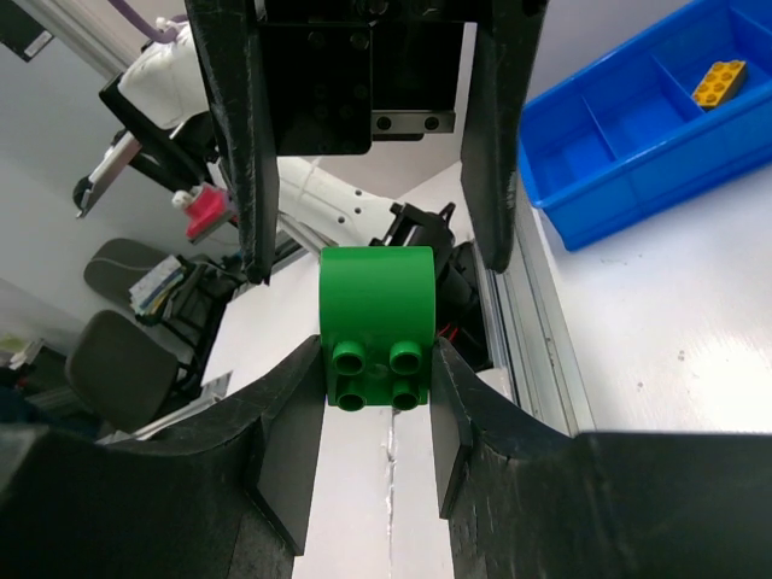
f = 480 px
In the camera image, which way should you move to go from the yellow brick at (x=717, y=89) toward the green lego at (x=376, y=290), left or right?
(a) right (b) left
b
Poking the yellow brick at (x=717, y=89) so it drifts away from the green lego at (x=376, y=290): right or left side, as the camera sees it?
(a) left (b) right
a
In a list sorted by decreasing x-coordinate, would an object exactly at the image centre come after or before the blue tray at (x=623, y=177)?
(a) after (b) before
a
